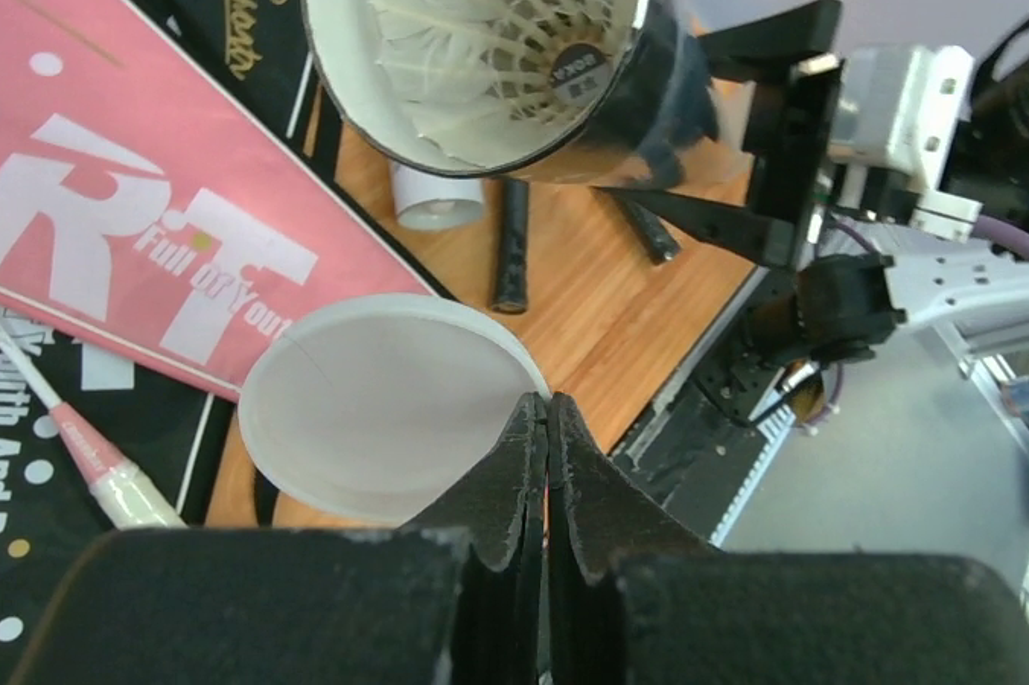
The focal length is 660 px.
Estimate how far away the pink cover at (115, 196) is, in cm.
39.8
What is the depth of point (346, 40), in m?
0.117
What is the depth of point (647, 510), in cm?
8.4
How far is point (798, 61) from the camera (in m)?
0.286
